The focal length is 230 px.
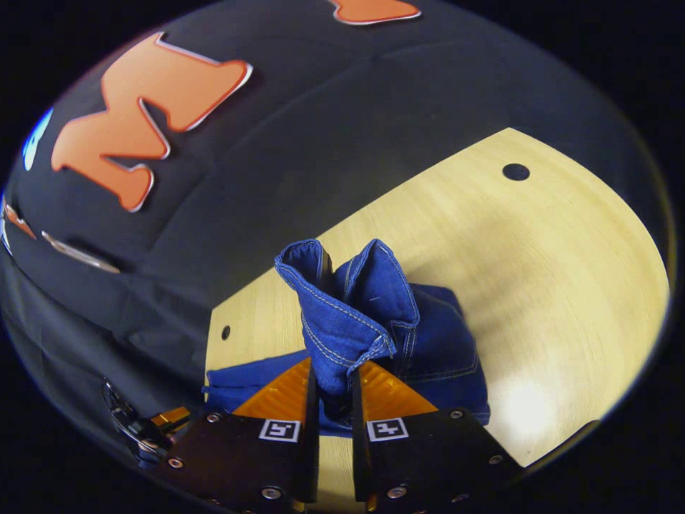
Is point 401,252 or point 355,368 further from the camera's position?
point 401,252

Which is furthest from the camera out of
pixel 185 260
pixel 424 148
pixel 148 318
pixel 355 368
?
pixel 148 318

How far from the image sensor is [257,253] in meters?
0.550

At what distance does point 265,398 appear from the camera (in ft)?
0.271

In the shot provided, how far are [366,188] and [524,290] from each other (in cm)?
37.4

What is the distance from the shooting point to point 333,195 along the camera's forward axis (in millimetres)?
460

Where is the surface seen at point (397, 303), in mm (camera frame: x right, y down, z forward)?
(39, 36, 152)

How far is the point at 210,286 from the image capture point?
61.8cm

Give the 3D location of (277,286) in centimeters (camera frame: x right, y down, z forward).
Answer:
(-17.3, 8.9, 58.1)

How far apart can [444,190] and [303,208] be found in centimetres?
29.9

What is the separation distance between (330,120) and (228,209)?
0.893 feet

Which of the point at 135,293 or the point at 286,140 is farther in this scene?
the point at 135,293

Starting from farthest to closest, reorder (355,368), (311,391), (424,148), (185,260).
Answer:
(185,260) > (424,148) > (355,368) > (311,391)

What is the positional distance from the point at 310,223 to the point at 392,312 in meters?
0.398

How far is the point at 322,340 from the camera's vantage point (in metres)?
0.121

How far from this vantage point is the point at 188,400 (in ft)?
2.047

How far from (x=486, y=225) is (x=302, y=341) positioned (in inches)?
16.64

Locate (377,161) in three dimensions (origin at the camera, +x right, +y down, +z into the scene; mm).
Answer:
(72, -214, 412)

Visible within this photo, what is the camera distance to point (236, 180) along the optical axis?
0.356 metres

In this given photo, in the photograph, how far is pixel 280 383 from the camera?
0.327 ft

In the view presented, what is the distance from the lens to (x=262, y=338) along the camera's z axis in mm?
504

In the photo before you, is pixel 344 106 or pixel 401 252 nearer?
pixel 344 106

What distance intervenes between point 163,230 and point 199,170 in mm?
194
